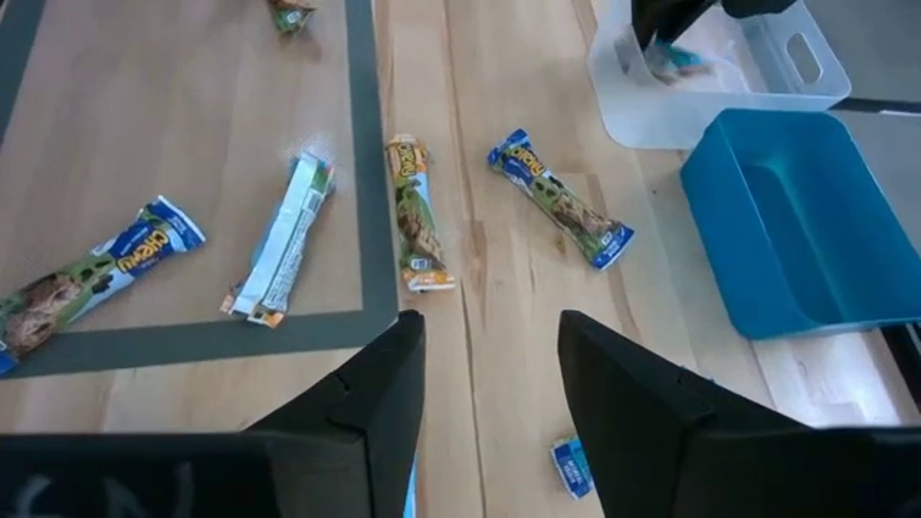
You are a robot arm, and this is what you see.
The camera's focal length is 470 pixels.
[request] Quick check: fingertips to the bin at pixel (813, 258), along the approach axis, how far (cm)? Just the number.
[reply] 29.2
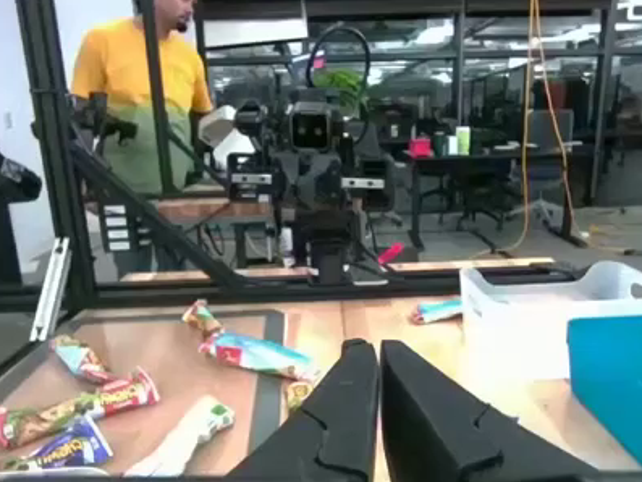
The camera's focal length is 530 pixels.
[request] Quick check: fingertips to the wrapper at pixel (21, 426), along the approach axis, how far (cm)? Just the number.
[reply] 26.5
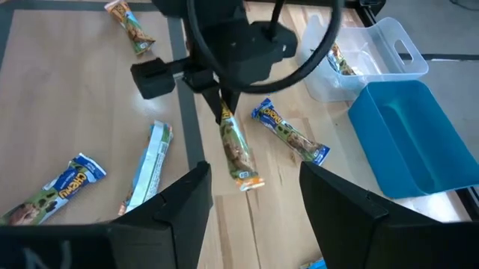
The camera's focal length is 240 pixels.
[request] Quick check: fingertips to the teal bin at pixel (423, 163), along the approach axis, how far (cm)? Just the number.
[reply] 27.9
